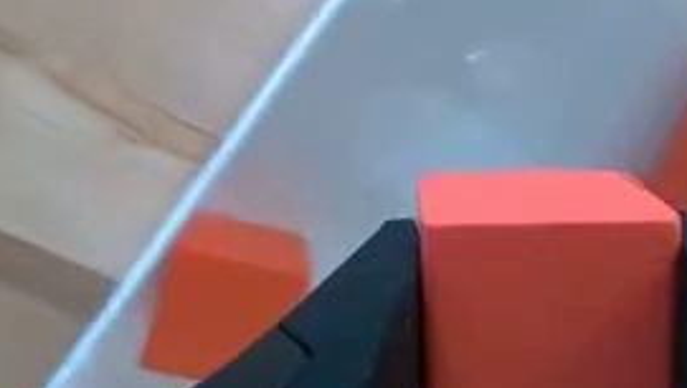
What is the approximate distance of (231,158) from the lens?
213 millimetres

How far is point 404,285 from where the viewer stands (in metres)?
0.087

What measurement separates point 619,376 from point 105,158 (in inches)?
6.00

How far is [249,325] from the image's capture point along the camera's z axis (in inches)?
7.90

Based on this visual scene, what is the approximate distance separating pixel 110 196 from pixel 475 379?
5.55 inches

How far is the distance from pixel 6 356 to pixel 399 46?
125 millimetres

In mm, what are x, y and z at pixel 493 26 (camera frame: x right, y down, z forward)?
(40, -44, 212)

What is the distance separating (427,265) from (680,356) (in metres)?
0.029

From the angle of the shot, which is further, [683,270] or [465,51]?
[465,51]

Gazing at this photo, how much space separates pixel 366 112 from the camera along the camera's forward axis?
0.215m

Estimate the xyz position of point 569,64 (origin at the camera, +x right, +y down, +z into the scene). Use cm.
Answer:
(6.1, -3.5, 21.7)

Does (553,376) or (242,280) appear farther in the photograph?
(242,280)

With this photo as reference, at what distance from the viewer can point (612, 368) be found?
9.2 centimetres

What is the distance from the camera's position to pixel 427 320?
0.095 m

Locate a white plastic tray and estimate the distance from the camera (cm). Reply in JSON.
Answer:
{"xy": [493, 57], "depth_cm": 21.4}

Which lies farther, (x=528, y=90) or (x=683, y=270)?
(x=528, y=90)

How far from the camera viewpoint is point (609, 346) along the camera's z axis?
9.2 cm

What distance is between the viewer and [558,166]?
0.738ft

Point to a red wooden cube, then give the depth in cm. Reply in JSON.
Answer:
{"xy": [548, 318], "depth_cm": 9.3}
